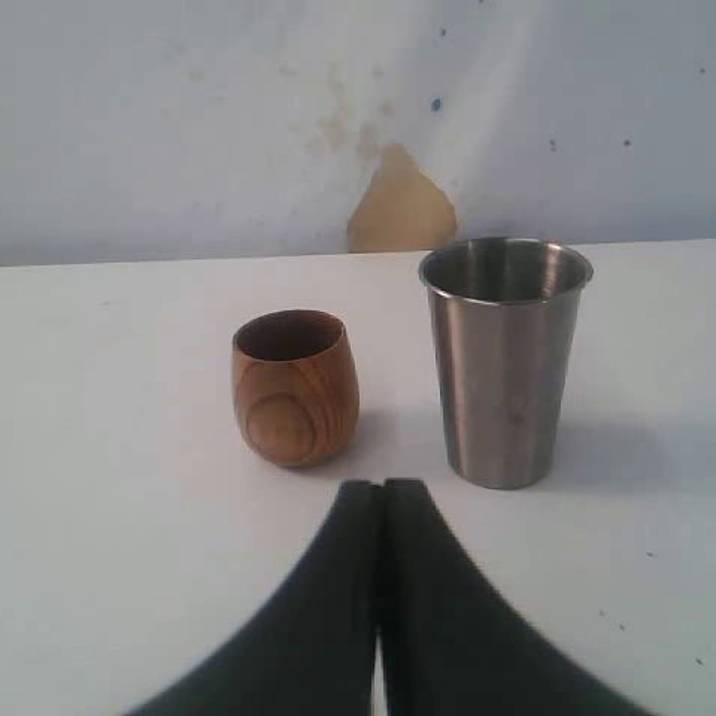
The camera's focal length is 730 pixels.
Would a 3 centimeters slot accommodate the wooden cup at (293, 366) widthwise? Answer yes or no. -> no
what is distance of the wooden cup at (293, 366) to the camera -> 37.8 centimeters, roughly.
